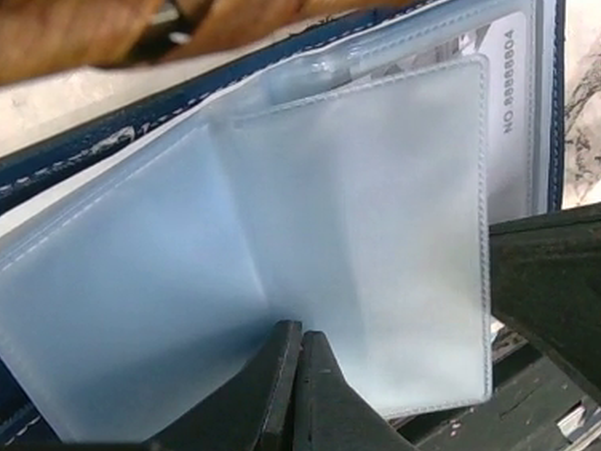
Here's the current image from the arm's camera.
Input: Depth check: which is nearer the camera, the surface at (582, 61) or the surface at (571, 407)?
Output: The surface at (582, 61).
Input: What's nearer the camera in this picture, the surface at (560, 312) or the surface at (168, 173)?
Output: The surface at (168, 173).
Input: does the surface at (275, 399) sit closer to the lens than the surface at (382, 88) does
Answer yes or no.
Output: Yes.
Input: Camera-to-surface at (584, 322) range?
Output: 13.5 centimetres.
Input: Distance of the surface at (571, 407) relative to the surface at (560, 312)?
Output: 14.5 centimetres.
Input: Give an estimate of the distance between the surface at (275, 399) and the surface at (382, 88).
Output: 6.3 centimetres.
